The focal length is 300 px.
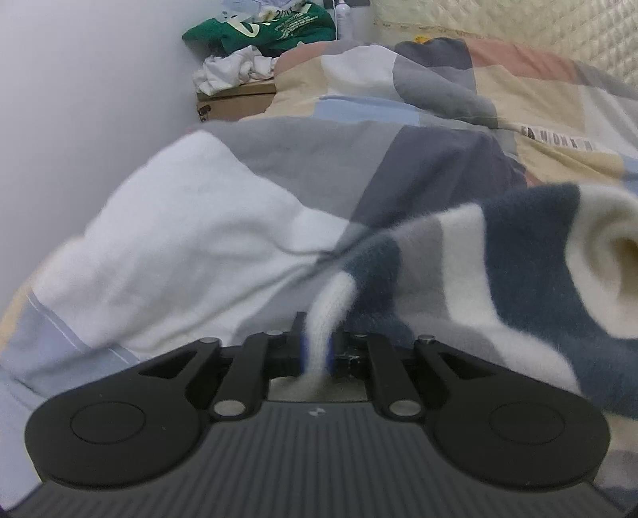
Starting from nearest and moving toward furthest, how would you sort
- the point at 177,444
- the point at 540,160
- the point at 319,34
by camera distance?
1. the point at 177,444
2. the point at 540,160
3. the point at 319,34

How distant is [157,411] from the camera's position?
54 mm

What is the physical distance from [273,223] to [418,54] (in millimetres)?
495

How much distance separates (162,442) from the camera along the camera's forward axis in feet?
0.149

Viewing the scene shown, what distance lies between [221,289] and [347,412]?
13.7 cm

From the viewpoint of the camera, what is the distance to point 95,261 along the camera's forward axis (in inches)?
5.54

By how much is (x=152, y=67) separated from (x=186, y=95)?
15.5cm

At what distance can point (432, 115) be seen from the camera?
16.34 inches

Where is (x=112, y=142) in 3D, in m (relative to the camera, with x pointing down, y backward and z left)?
(-0.278, -0.611, 0.550)

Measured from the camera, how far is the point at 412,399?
6.3 cm

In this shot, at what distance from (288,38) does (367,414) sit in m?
0.943

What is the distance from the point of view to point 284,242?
198mm

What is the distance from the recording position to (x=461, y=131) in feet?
0.783

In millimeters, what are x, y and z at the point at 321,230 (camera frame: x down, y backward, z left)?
(-12, -205, 0)

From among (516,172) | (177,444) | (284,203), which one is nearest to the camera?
(177,444)

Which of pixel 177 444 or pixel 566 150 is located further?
pixel 566 150

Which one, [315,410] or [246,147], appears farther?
[246,147]

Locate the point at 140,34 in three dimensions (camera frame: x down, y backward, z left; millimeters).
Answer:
(-590, -548, 497)

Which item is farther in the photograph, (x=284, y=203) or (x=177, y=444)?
(x=284, y=203)

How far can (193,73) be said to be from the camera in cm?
74.9

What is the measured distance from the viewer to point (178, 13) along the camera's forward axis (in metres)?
0.612

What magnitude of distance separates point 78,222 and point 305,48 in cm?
70.9

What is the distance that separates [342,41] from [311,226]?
55.2cm
